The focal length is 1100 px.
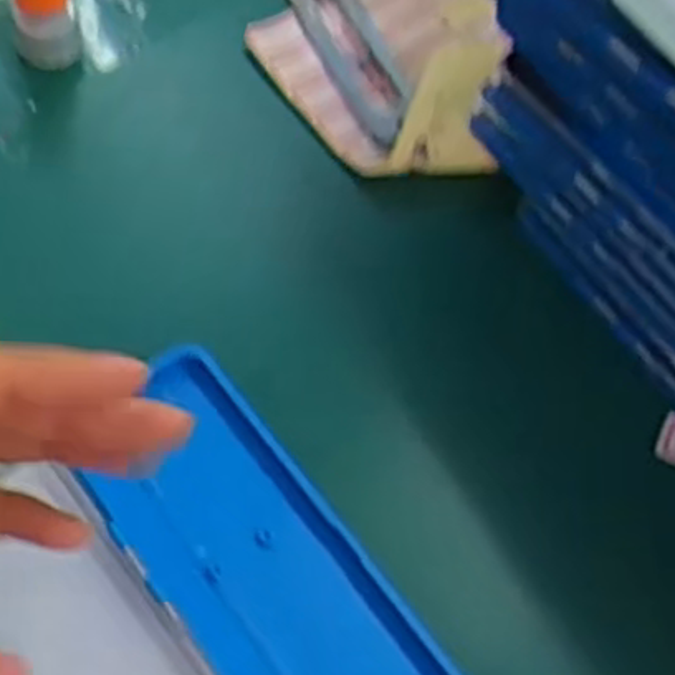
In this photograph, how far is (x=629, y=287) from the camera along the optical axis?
1.131 feet

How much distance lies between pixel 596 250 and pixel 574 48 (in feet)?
0.228

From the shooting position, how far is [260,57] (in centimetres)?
40.4

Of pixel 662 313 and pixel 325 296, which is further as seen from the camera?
pixel 325 296

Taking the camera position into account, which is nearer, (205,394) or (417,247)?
(205,394)

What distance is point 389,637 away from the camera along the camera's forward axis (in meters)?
0.305

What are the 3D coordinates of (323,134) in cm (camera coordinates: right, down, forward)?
(-0.5, -7.1, 38.8)

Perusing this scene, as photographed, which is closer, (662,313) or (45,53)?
(662,313)

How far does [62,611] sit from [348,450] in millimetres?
121

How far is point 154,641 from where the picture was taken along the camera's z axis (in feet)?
0.968

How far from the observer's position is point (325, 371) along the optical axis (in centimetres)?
38.4

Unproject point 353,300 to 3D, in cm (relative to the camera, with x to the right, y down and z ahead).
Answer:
(0.5, -1.3, 38.2)

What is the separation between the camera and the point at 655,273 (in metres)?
0.330

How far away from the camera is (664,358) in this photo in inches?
13.67

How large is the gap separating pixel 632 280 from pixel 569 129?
50mm

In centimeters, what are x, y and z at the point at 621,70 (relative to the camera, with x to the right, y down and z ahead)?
(7.1, -6.7, 28.6)

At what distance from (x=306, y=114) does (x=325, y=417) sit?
107 mm

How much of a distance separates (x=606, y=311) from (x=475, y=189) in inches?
2.34

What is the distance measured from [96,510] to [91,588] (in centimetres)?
2.3

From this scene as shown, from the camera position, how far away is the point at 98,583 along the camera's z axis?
30.0cm

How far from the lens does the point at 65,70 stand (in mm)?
400
